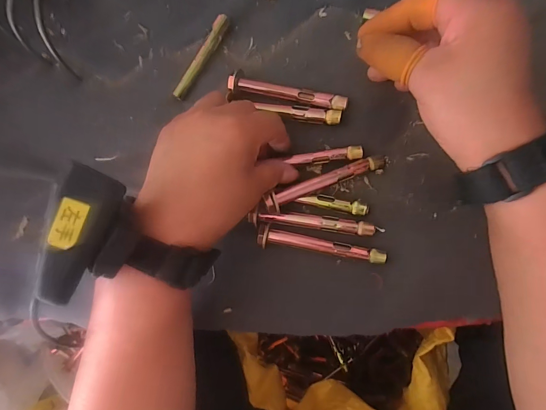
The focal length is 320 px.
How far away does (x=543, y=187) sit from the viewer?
16.9 cm

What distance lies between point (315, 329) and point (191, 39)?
0.29m

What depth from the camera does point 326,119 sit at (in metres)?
0.27

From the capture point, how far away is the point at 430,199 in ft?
0.85

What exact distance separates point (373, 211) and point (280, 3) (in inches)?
8.05

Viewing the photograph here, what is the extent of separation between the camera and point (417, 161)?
265mm

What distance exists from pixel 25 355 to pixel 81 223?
0.52m

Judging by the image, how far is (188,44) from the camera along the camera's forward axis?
0.32 meters

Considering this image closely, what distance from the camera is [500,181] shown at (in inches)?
7.02

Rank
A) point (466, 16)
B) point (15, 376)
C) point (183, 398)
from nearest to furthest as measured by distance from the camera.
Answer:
point (466, 16)
point (183, 398)
point (15, 376)

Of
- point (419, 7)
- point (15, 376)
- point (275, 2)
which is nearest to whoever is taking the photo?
point (419, 7)

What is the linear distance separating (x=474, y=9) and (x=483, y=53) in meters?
0.03

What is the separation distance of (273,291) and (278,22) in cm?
24.2

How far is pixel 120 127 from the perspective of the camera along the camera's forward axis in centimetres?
32.2

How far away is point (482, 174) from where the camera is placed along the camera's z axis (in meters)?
0.18

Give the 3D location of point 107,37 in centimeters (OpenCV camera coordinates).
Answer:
(-16.6, -16.6, 33.2)

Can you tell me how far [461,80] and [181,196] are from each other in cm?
17.2

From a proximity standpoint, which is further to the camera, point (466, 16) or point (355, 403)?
point (355, 403)

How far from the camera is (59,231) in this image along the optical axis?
154mm

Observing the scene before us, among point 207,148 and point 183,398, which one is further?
point 183,398

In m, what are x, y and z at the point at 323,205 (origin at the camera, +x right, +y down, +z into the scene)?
(0.042, 0.002, 0.266)

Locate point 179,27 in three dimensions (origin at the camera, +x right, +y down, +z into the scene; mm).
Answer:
(-91, -169, 320)
